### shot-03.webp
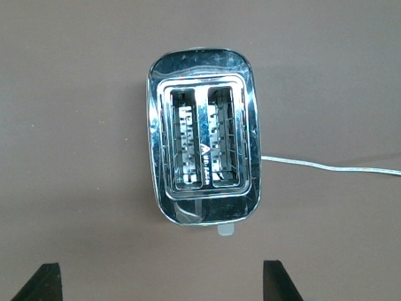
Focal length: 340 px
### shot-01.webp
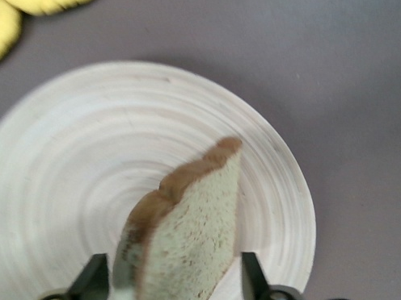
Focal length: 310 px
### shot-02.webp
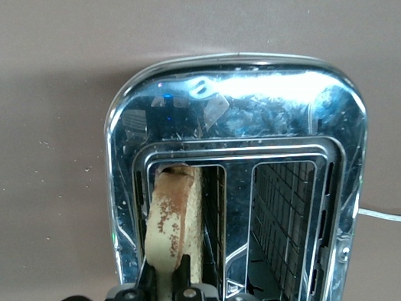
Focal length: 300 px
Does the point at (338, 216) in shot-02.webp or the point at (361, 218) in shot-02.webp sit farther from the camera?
The point at (361, 218) in shot-02.webp.

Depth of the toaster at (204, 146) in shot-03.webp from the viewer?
0.483 m.

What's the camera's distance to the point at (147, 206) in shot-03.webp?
0.663 m.

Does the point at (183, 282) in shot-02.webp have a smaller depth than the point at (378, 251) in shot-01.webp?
Yep.

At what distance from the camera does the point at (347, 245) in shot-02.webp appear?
0.190 m.

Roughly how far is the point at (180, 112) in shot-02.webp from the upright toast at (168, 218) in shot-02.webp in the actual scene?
0.053 m.

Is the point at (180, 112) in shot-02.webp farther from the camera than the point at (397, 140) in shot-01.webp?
Nope.

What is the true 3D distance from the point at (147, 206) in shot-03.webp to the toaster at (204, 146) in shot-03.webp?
0.238 m.

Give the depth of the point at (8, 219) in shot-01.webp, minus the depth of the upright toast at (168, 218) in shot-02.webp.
0.142 m.

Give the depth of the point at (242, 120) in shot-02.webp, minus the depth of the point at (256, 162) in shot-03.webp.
-0.328 m.

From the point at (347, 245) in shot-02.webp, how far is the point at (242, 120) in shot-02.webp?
0.110 m.

